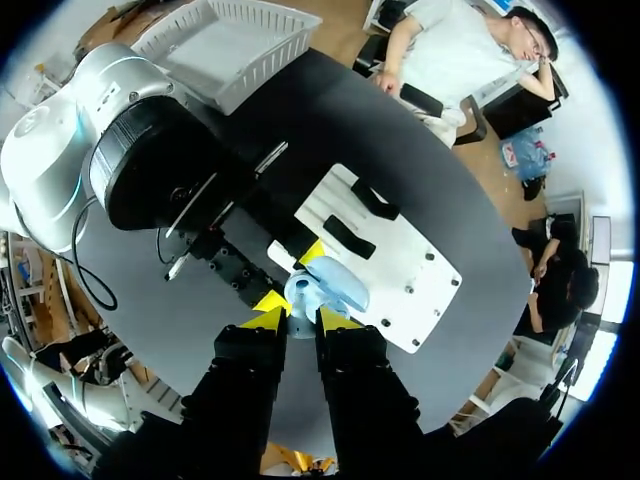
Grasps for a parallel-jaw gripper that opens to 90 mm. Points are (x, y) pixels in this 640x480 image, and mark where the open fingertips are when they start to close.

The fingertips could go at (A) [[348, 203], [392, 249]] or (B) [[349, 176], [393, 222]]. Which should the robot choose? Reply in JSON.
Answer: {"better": "B", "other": "misses"}

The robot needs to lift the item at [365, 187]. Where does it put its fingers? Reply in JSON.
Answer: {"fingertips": [[361, 214], [378, 190]]}

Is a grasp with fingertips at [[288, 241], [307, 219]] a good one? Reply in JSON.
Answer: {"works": false, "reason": "misses"}

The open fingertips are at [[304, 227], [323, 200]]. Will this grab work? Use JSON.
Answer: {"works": false, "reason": "misses"}

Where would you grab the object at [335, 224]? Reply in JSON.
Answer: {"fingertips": [[335, 250], [354, 224]]}

